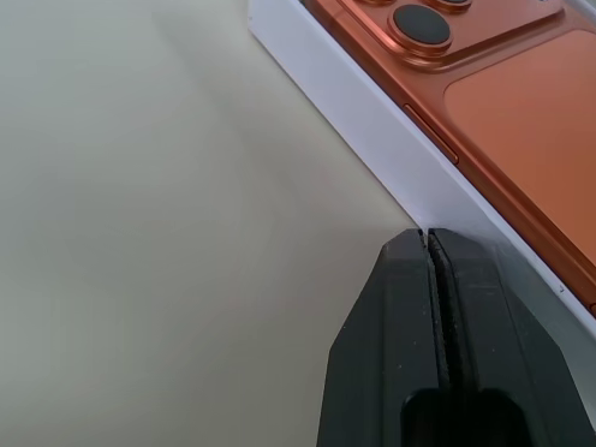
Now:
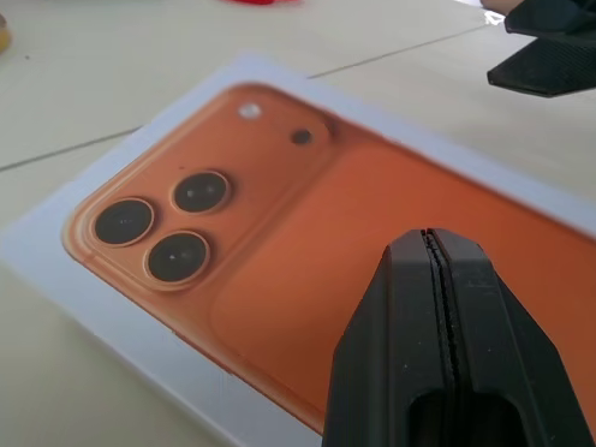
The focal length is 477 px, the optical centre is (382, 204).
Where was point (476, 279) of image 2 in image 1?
on the gripper
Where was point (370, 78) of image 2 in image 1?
out of view
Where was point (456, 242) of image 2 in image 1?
on the gripper
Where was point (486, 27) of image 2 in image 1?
out of view
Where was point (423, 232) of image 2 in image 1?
on the gripper
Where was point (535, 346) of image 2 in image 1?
on the gripper
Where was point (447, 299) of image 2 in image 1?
on the gripper
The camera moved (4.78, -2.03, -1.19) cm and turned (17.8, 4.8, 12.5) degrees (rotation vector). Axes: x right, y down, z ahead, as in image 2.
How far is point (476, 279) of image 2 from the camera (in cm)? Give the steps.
In image 1: it moves with the camera, so can't triangulate
Estimated depth ≈ 7.3 cm
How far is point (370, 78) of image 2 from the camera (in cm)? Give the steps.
In image 1: out of view, so can't triangulate
Estimated depth ≈ 33.4 cm
